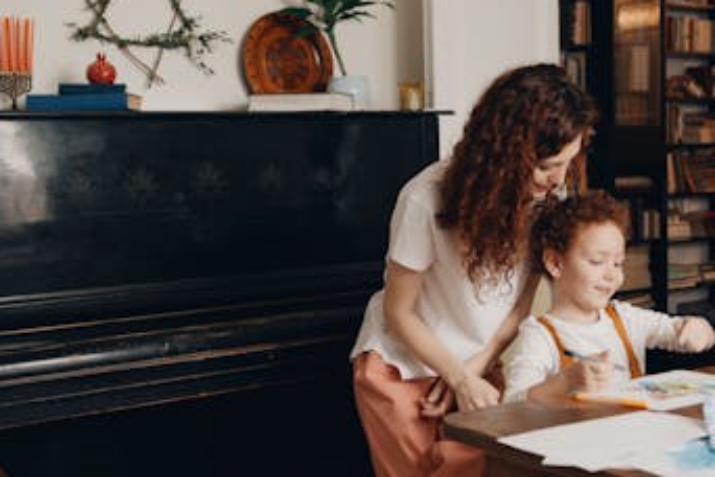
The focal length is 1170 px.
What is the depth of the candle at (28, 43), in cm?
347.3
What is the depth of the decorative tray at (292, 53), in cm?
403.1
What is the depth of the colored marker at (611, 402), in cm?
190.8
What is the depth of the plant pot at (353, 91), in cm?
391.8
